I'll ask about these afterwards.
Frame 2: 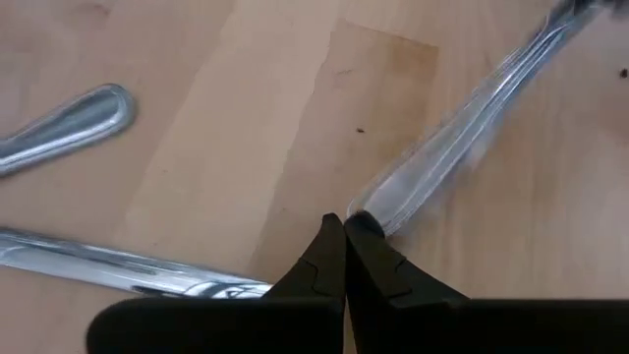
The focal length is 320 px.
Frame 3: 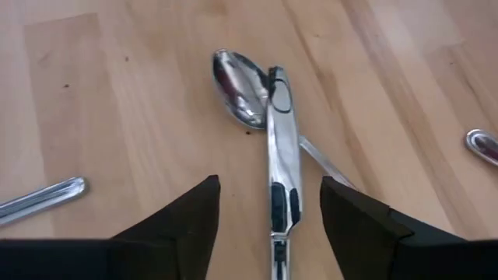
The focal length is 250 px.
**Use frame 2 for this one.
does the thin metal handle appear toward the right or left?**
Left

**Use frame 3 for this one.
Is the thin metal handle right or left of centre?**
Left

